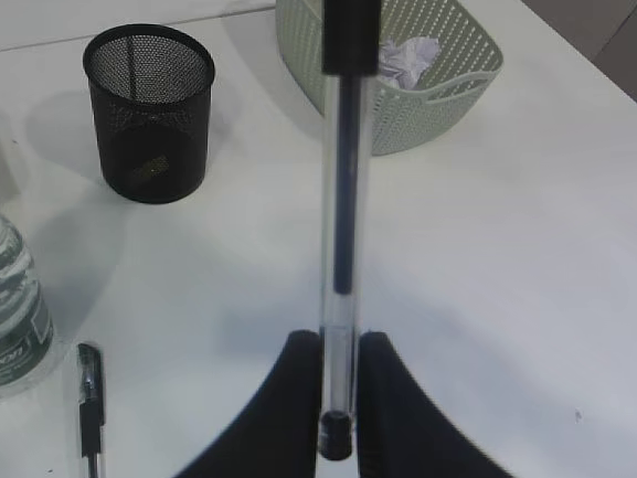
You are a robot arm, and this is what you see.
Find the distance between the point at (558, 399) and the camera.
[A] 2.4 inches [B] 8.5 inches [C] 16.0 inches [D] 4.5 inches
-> C
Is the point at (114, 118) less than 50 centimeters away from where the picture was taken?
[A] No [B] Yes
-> B
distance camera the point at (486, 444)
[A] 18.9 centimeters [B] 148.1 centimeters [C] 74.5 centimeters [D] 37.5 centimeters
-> D
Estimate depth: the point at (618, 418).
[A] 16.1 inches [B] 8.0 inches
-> A
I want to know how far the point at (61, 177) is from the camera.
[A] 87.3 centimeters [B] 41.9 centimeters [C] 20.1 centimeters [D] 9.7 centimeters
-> B
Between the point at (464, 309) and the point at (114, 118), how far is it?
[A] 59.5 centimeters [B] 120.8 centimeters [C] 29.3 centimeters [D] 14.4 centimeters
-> C
